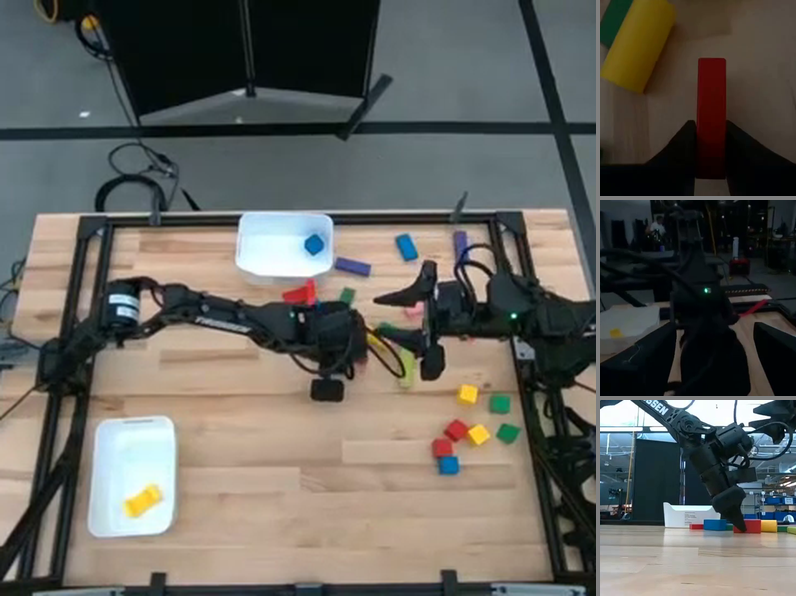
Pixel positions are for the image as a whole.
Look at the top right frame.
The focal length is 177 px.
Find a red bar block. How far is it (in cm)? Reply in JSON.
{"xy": [711, 93], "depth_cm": 8.7}
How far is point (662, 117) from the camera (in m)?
0.122
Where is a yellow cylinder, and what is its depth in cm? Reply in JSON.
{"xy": [637, 49], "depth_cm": 10.9}
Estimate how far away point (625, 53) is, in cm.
10.6
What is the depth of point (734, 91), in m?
0.116
